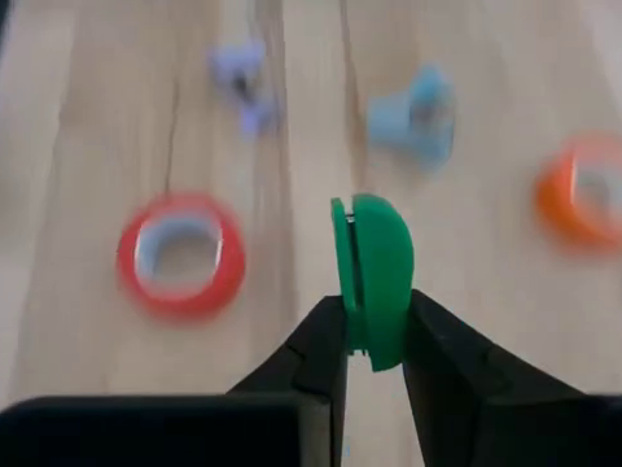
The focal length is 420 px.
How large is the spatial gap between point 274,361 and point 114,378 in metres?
0.175

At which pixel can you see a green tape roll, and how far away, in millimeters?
(371, 274), 89 millimeters

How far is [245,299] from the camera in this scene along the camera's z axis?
0.742 feet

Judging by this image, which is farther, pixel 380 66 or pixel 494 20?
pixel 494 20

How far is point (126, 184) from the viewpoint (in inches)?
9.79

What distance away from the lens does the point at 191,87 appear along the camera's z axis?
27.6cm

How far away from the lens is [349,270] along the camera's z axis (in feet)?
0.293

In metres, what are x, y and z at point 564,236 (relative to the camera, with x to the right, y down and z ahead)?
(0.150, 0.002, 0.240)

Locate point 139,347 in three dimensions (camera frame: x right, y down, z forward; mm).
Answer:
(-87, 57, 215)

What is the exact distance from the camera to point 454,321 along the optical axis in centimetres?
8.3

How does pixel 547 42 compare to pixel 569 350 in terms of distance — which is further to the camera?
pixel 547 42

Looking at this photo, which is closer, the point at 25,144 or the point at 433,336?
the point at 433,336

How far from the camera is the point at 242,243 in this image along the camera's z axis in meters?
0.238

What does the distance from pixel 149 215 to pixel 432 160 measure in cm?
16.5

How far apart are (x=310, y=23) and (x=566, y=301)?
250mm

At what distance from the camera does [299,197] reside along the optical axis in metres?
0.250

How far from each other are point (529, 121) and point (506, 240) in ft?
0.306

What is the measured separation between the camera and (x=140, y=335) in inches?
8.55
